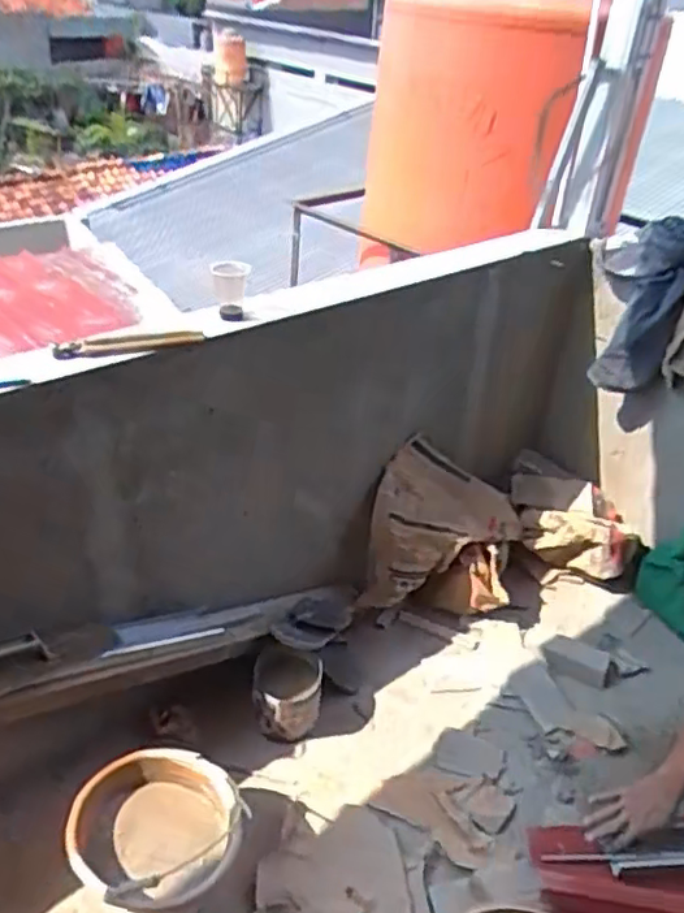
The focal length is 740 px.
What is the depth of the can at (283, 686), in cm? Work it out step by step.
Edge pixels: (288, 646), (289, 743)
True size ≈ 20.9 cm
Size in the image = √((289 - 288)² + (743 - 646)²) = 97 px
Distance = focal length × true size / size in the image = 740 × 20.9 / 97 = 159.4 cm
